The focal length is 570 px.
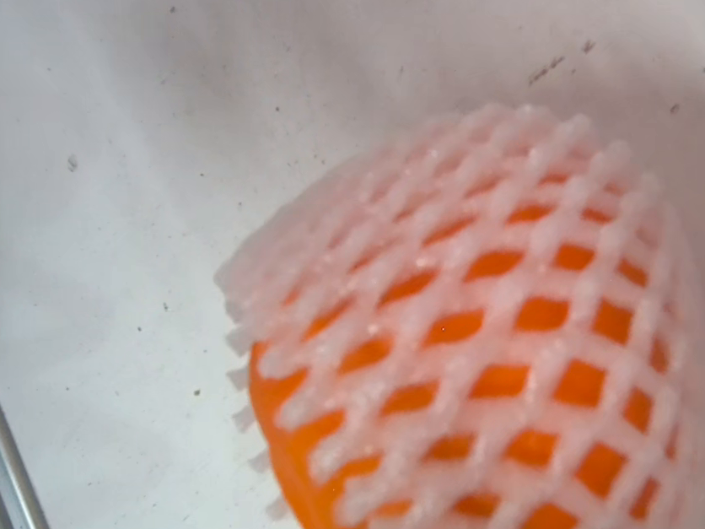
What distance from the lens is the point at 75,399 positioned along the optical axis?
21.8 centimetres

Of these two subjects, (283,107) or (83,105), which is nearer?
(283,107)

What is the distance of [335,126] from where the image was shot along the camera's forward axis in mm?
168

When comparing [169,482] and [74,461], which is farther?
[74,461]

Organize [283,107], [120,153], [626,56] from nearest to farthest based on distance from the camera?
1. [626,56]
2. [283,107]
3. [120,153]

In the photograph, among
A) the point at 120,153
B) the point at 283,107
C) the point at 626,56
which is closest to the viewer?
the point at 626,56

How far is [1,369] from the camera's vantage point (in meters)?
0.240

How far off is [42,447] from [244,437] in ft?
0.284

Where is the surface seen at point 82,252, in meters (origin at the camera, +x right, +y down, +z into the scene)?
(-0.087, -0.003, 0.220)

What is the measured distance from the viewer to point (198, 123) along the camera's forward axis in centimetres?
19.6

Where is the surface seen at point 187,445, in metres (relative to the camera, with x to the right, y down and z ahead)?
(-0.048, 0.052, 0.191)

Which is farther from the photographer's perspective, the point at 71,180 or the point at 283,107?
the point at 71,180

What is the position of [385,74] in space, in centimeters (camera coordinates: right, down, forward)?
(1.0, -4.9, 16.0)

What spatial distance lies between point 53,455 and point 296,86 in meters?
0.144

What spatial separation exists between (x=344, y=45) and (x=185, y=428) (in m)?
0.118

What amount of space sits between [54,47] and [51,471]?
0.451 feet

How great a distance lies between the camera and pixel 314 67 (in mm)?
173

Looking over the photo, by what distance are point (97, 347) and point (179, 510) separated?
0.192ft

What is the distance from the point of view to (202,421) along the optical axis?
188 mm

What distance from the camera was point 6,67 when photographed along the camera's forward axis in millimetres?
248

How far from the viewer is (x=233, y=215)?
18.6 cm

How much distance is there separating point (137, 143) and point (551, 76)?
5.46 inches

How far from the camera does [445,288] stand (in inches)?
3.07
